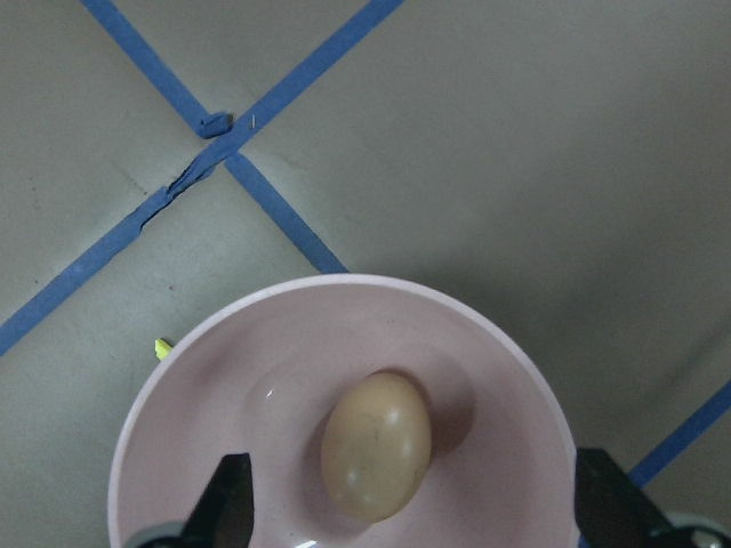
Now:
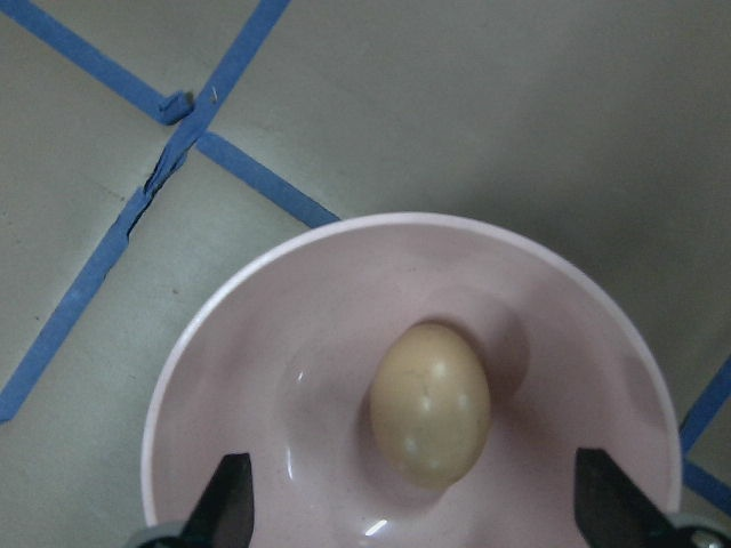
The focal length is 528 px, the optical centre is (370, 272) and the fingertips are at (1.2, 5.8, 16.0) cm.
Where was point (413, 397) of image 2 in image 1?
[365, 437]
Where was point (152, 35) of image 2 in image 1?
[210, 56]
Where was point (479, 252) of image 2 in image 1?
[452, 325]
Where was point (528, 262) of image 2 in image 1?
[493, 344]
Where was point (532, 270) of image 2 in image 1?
[495, 351]
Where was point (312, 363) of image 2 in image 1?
[281, 383]
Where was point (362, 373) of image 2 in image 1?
[323, 402]
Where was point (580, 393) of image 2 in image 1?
[510, 465]
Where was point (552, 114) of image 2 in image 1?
[539, 212]
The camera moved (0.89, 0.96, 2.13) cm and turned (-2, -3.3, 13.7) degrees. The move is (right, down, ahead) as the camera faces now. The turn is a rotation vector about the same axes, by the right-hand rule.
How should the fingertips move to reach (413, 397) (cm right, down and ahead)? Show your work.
Same point in image 1: (365, 437)
Lens distortion: small
Without the rotation = (365, 437) rotated by (2, 3.3, -13.7) degrees = (432, 411)
Parallax in x = 432 - 413 = 19 px
Pixels from centre = 432 - 370 = 62 px
Depth = (focal length × move right - pixels from centre × move ahead) / parallax = (528 × 0.89 - 62 × 2.13) / 19 = (469.92 - 132.06) / 19 = 337.86 / 19 = 17.8 cm
Right of the camera = (x - centre x) × depth / focal length = (413 - 370) × 17.8 / 528 = 1.4 cm
Down from the camera = (y - centre y) × depth / focal length = (397 - 272) × 17.8 / 528 = 4.2 cm
Offset = (right, down, depth) - fingertips = (1.4, 4.2, 17.8) - (1.2, 5.8, 16.0) = (0.2, -1.6, 1.8) cm
If I closed now, would that point be between the fingertips? no
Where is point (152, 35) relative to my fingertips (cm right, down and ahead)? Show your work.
Same point in image 1: (210, 56)
Lens distortion: small
Without the rotation = (210, 56) rotated by (2, 3.3, -13.7) degrees = (192, 79)
Parallax in y = 79 - 35 = 44 px
Pixels from centre = 79 - 272 = -193 px
Depth = (focal length × move down - pixels from centre × move ahead) / parallax = (528 × 0.96 - (-193) × 2.13) / 44 = (506.88 - (-411.09)) / 44 = 917.97 / 44 = 20.9 cm
Right of the camera = (x - centre x) × depth / focal length = (152 - 370) × 20.9 / 528 = -8.6 cm
Down from the camera = (y - centre y) × depth / focal length = (35 - 272) × 20.9 / 528 = -9.4 cm
Offset = (right, down, depth) - fingertips = (-8.6, -9.4, 20.9) - (1.2, 5.8, 16.0) = (-9.8, -15.2, 4.9) cm
If I closed now, would that point be between the fingertips? no
